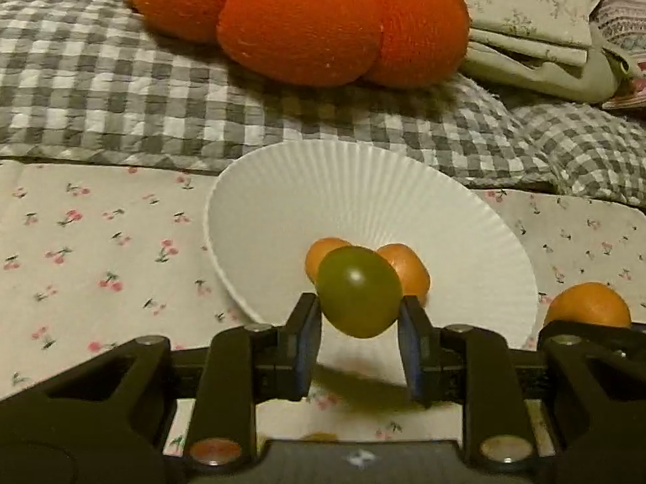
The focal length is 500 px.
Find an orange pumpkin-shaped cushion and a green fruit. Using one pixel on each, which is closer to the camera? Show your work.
Orange pumpkin-shaped cushion: at (306, 14), depth ≈ 35.3 cm
Green fruit: at (357, 287), depth ≈ 14.7 cm
Comparison: 14.7 < 35.3
Closer to the camera: green fruit
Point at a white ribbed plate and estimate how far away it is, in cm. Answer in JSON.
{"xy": [284, 197], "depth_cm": 33.2}
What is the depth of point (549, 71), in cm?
60.7
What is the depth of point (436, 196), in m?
0.373
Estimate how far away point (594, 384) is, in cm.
7.4
